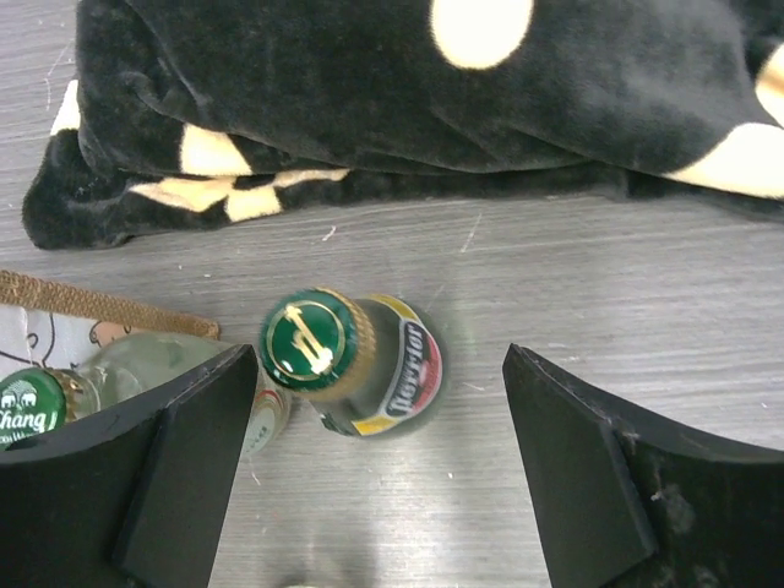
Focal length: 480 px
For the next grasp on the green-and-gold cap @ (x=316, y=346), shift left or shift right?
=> Left
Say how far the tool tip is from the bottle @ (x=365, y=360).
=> 1.2 inches
